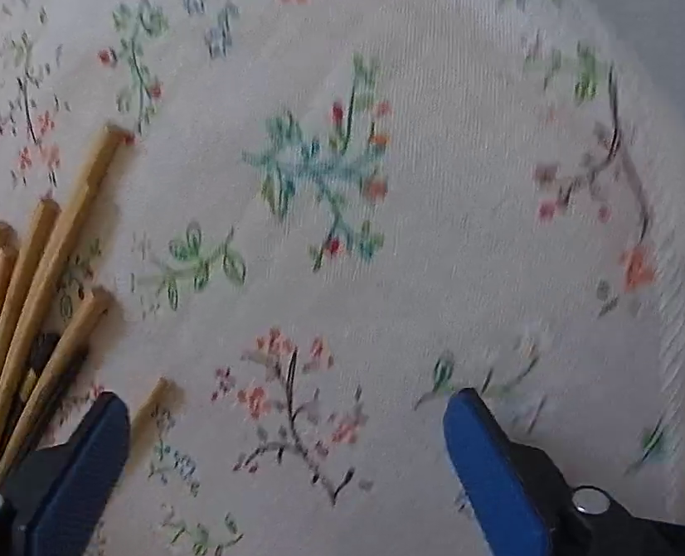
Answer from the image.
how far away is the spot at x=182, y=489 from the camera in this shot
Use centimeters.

Approx. 16.6 centimeters.

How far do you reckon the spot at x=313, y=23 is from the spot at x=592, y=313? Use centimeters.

Approx. 10.6 centimeters.

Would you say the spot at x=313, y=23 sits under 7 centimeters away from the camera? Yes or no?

No.

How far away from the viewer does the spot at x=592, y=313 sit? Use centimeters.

Approx. 11.5 centimeters.

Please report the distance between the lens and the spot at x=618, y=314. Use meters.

Approx. 0.113 meters.

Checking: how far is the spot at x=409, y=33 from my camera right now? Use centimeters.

Approx. 12.3 centimeters.

